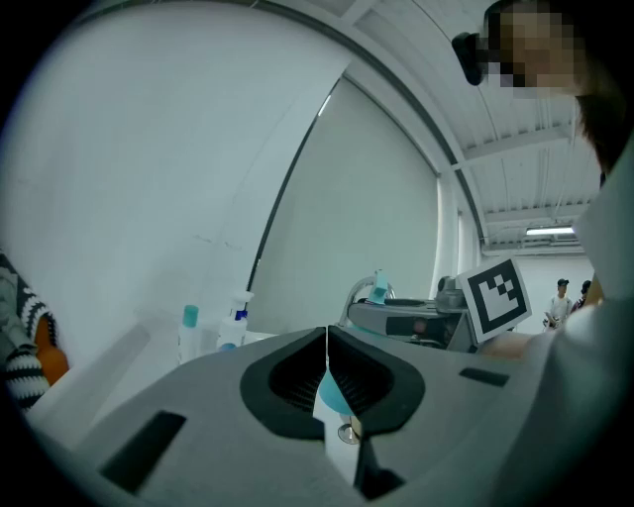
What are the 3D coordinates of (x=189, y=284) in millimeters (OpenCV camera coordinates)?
(-301, 73, 278)

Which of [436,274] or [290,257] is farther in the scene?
[436,274]

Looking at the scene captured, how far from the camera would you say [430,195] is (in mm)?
1296

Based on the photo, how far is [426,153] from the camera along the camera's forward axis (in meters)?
1.30

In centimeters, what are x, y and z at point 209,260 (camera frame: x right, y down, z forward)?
(-25.7, 1.8, 30.2)

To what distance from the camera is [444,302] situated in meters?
0.12

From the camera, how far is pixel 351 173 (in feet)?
2.44

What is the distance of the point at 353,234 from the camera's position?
74.0 cm

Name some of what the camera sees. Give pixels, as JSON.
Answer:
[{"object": "single tube", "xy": [188, 340]}]

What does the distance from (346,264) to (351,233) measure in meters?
0.16

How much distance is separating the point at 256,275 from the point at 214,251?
23.0cm

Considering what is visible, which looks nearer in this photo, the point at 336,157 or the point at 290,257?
the point at 290,257

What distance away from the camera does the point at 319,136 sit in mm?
654

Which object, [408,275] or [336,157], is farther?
[408,275]

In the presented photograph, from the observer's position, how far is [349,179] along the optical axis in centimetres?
73.7

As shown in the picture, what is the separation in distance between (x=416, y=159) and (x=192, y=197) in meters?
1.75

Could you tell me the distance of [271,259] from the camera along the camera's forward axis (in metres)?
0.55

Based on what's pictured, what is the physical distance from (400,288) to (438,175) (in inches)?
63.78
